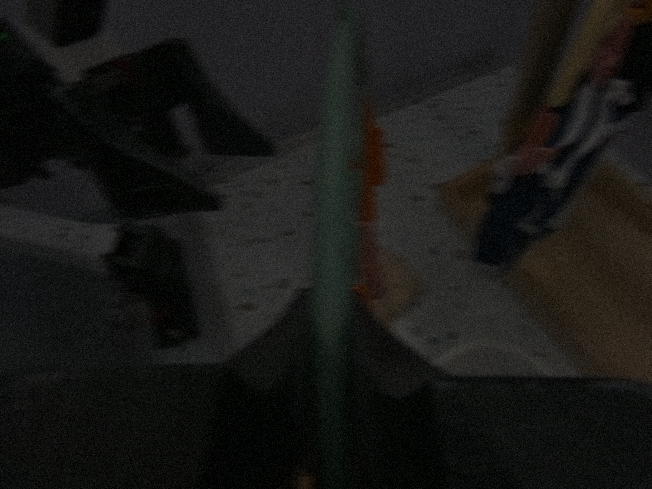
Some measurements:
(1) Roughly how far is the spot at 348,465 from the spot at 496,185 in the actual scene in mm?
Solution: 268
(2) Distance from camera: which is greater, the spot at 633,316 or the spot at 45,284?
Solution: spot at 45,284
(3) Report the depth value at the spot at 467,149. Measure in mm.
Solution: 730
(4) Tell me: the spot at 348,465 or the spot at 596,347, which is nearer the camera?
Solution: spot at 348,465
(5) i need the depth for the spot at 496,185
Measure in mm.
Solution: 313
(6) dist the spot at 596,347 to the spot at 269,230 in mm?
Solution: 507
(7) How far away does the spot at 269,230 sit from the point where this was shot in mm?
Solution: 704
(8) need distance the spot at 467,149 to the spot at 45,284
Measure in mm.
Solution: 804
